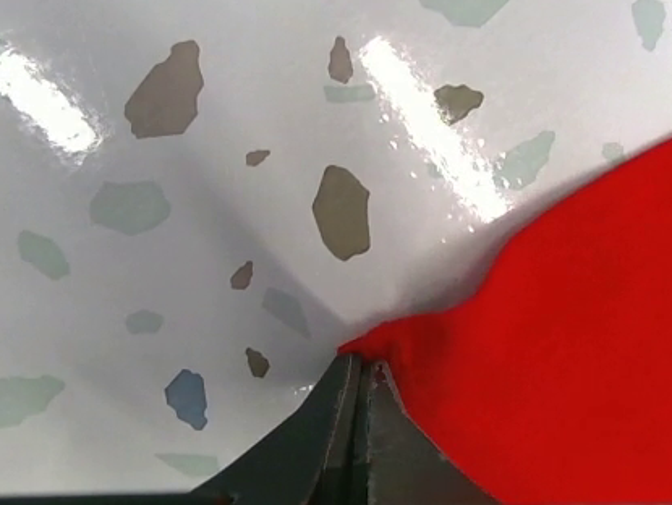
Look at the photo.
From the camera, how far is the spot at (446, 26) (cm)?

12.8 centimetres

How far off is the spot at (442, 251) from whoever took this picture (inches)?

5.7 inches

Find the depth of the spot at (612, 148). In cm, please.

14.2 centimetres

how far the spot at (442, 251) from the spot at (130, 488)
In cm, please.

9.3 centimetres

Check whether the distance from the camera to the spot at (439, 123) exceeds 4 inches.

yes

